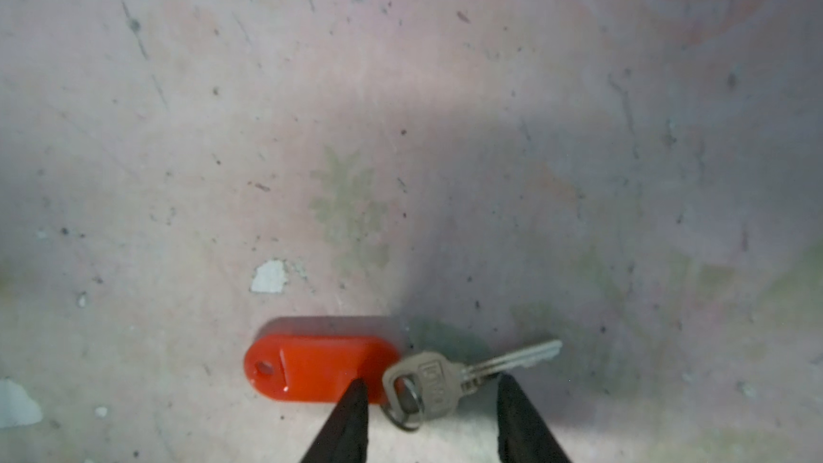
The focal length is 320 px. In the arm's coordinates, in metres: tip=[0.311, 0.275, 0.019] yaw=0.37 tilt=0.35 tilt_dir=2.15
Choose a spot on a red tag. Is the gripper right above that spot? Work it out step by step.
Red tag: at (321, 363)
Where the gripper would land: (426, 393)
Error right in the picture ≈ -0.031 m
Error up in the picture ≈ 0.008 m
Picture right, in the arm's axes = (cos(yaw), sin(yaw)) = (cos(0.37), sin(0.37)) = (0.932, 0.362)
Picture up, in the arm's axes = (-sin(yaw), cos(yaw)) = (-0.362, 0.932)
Move = error right × picture right + error up × picture up = -0.031 × (0.932, 0.362) + 0.008 × (-0.362, 0.932) = (-0.032, -0.004) m
Target = tip + move = (0.311, 0.275) + (-0.032, -0.004) = (0.279, 0.271) m
Length of the move = √((-0.032)² + (-0.004)²) = 0.032 m
Lined up (within 0.02 m)? 0.032 ≥ 0.02, so no
